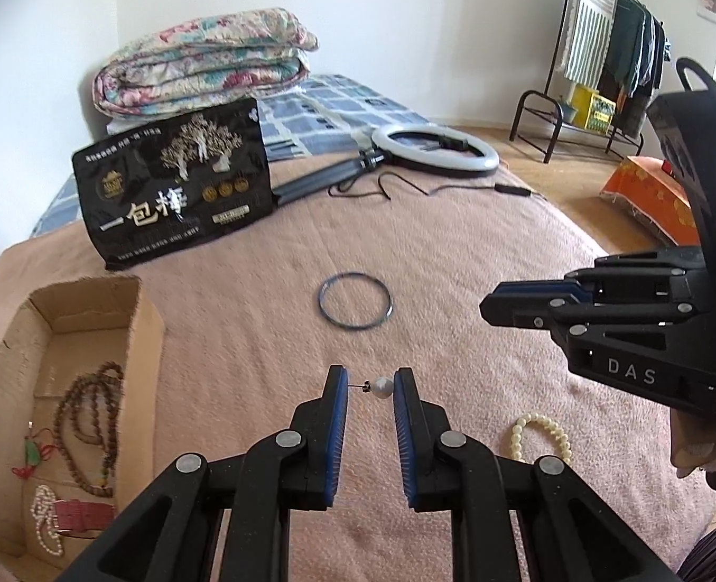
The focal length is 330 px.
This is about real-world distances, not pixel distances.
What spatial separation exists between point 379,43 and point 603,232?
1387mm

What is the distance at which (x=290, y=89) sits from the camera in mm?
960

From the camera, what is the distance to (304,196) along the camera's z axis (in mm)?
437

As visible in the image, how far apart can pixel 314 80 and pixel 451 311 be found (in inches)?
51.03

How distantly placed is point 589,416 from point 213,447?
0.318 m

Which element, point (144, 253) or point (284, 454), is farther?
point (144, 253)

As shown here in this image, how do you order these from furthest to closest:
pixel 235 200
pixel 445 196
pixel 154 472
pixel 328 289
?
pixel 445 196 → pixel 235 200 → pixel 328 289 → pixel 154 472

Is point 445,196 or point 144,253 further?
point 445,196

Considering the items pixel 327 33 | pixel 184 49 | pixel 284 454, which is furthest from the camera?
pixel 327 33

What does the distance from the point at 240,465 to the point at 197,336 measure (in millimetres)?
225

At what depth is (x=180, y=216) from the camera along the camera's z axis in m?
0.333

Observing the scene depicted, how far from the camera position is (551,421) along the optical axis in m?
0.222

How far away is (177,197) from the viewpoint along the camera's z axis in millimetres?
325

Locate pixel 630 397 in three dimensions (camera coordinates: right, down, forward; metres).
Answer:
(0.280, 0.110, 0.234)

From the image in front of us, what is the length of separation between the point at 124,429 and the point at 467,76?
2121mm

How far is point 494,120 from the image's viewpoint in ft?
6.090

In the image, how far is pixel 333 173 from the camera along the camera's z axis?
1.476 ft

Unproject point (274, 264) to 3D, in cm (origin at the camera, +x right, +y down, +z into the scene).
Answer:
(-8.9, -2.8, 33.8)

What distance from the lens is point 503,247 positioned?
38.5cm

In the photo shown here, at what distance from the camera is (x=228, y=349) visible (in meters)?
0.261

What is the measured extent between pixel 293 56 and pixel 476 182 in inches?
30.76

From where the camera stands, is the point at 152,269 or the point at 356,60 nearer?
the point at 152,269

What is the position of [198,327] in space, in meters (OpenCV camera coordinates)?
(-0.147, 0.033, 0.274)
